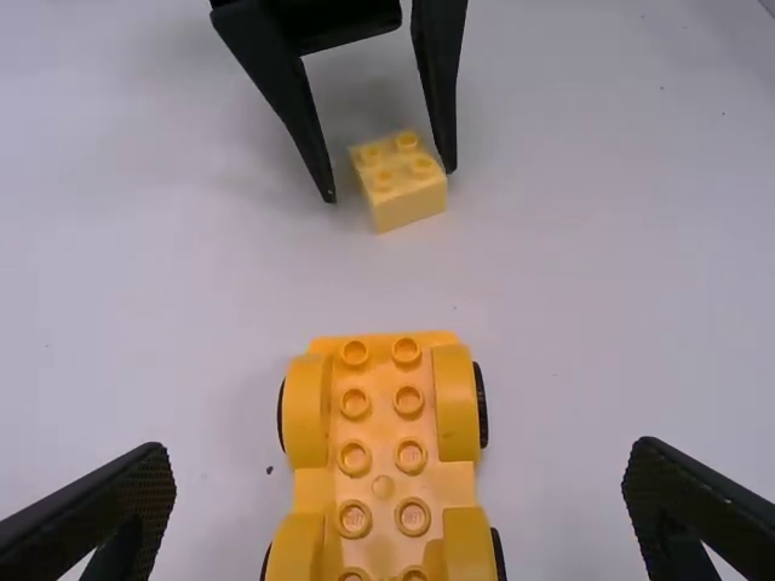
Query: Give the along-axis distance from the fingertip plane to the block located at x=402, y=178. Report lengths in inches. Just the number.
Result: 4.9
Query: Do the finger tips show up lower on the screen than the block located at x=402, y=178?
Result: Yes
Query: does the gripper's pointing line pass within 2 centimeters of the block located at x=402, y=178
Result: No
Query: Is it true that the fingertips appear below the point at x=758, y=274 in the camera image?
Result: Yes
